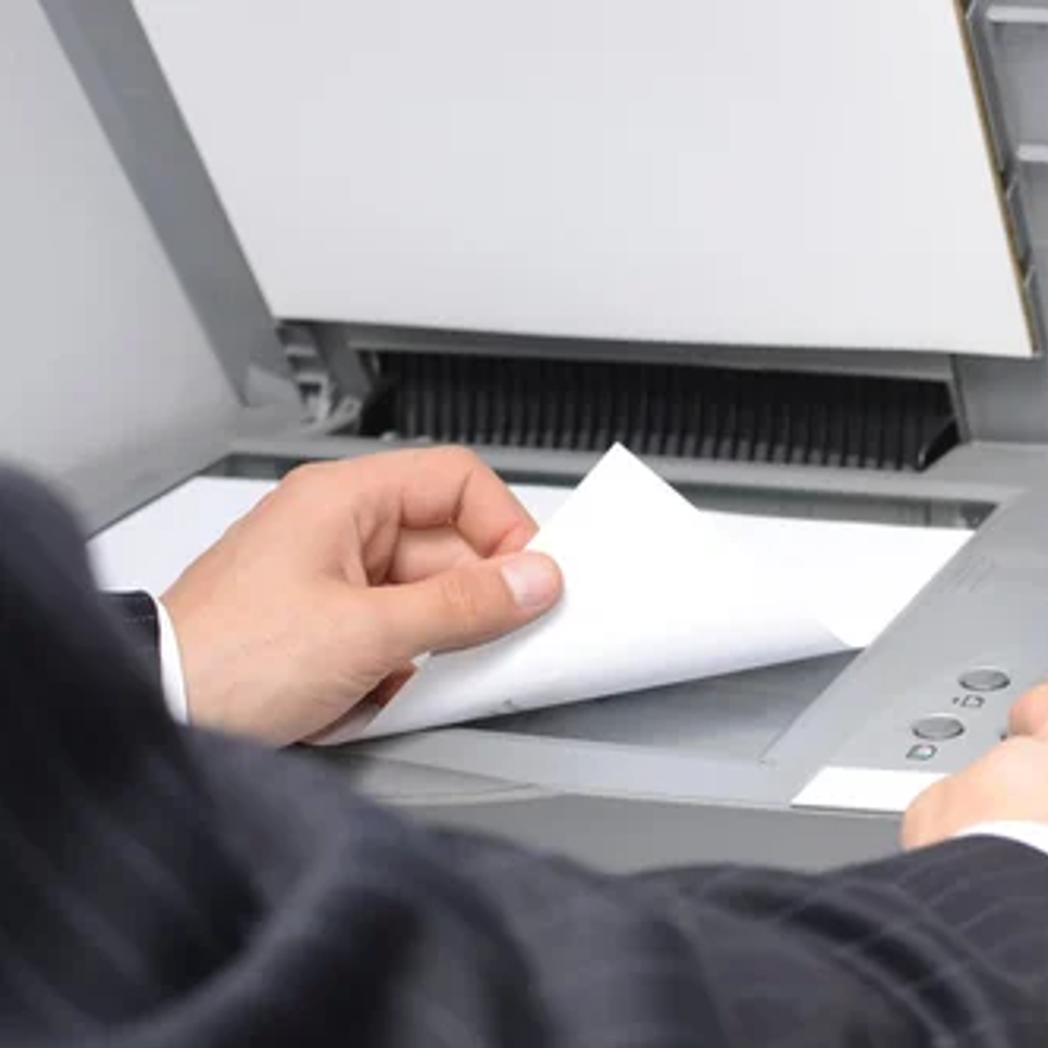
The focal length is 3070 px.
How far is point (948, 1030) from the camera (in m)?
0.763
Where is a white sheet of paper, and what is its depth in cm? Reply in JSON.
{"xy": [617, 588], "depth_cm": 105.1}
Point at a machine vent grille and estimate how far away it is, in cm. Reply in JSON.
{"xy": [667, 411], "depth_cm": 134.4}
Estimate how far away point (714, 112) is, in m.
1.211
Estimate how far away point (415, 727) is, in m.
1.062
